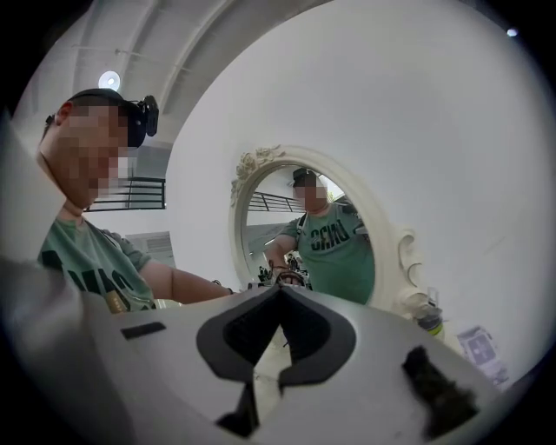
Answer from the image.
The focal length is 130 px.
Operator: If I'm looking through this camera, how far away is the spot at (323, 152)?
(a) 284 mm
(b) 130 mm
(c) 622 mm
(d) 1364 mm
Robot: (a) 284 mm
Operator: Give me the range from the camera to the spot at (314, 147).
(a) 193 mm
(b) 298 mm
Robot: (b) 298 mm
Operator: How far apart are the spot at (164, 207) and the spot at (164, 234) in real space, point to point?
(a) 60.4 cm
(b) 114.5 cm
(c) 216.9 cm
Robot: (a) 60.4 cm
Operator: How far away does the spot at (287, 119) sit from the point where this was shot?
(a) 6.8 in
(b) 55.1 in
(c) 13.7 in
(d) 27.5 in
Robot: (c) 13.7 in
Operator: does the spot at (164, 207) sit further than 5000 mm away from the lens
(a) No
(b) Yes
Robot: (a) No
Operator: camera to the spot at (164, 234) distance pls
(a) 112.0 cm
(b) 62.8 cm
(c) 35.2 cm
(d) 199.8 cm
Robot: (d) 199.8 cm
